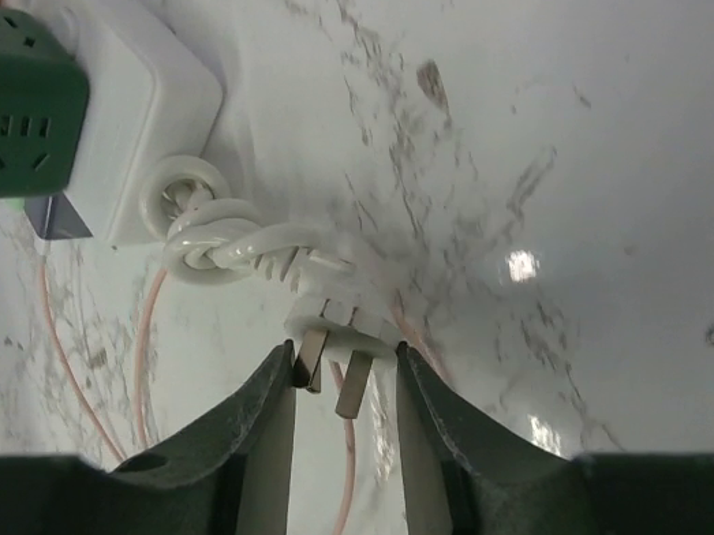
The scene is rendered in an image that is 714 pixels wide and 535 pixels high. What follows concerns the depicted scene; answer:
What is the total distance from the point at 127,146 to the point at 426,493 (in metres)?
0.167

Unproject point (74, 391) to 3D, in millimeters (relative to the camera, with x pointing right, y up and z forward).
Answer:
(-170, -74, 315)

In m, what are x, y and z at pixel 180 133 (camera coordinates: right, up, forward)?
(-0.064, 0.049, 0.194)

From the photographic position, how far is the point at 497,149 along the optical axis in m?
0.142

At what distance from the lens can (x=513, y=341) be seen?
146 mm

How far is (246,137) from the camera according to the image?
0.198 meters

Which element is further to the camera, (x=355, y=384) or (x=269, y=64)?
(x=269, y=64)

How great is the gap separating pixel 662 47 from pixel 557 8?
26 mm

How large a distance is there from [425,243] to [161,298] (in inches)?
5.59

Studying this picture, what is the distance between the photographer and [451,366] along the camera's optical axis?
15.9 cm

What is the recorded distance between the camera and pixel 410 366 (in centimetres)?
12.3

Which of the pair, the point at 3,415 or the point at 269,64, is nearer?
the point at 269,64

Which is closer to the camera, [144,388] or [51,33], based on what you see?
[51,33]

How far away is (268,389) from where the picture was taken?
0.108m

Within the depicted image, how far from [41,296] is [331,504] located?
9.25 inches

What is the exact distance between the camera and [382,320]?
5.72 inches

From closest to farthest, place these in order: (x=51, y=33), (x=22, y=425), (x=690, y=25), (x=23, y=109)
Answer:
(x=690, y=25), (x=23, y=109), (x=51, y=33), (x=22, y=425)

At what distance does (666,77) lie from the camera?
117mm

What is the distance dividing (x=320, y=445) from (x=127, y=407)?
0.136 metres

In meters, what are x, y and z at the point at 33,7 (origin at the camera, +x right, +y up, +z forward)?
(-0.130, 0.105, 0.215)

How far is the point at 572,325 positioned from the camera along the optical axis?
0.136 metres

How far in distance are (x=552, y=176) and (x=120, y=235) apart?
0.537 ft

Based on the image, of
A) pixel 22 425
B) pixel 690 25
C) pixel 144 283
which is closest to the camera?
pixel 690 25
